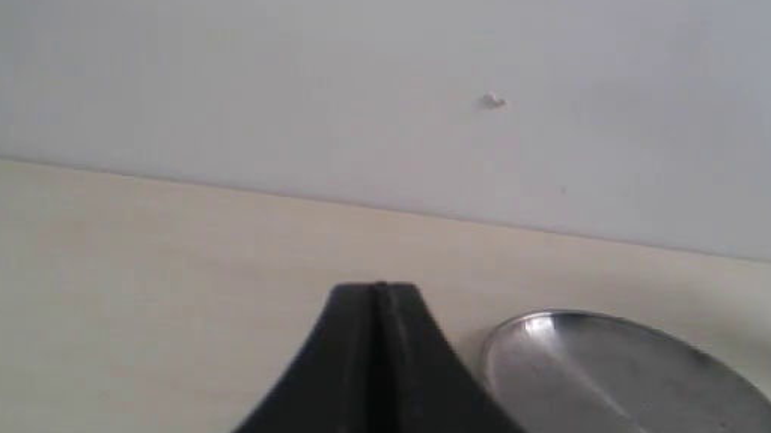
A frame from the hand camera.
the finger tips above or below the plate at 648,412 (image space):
above
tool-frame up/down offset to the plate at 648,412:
26 cm down
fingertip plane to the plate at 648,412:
28 cm
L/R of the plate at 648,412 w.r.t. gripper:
right
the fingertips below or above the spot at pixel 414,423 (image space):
above
